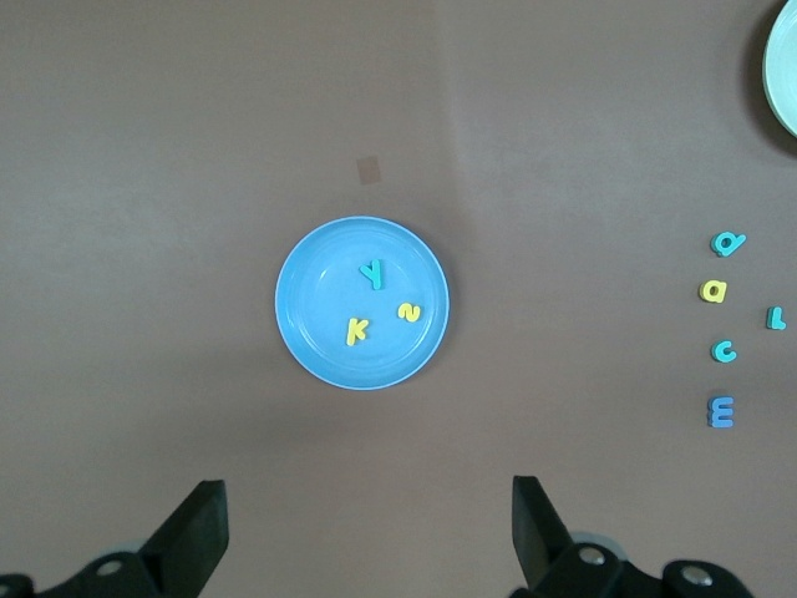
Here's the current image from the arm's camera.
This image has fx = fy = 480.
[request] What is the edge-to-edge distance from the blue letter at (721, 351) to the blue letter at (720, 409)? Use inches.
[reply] 1.7 in
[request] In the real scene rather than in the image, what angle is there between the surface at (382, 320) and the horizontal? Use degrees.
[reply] 1°
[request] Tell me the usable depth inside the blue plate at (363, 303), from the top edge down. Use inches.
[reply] 0.7 in
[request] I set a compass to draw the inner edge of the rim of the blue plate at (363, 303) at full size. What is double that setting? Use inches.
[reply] 7.3 in
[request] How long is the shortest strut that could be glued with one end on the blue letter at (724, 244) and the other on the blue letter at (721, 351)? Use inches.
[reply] 3.7 in
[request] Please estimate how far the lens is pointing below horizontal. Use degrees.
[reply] 83°
